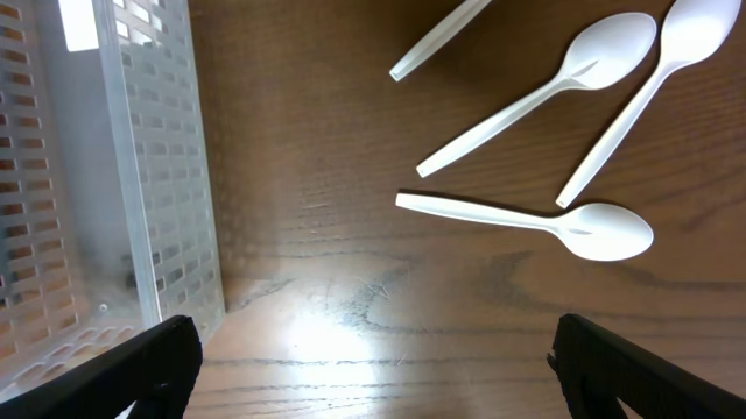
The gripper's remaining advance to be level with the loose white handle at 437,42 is 18.4 centimeters.
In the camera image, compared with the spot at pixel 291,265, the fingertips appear lower.
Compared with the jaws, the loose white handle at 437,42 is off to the right.
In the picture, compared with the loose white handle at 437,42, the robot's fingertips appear lower.
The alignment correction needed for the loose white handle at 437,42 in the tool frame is 4.1 centimeters right and 6.7 centimeters up.
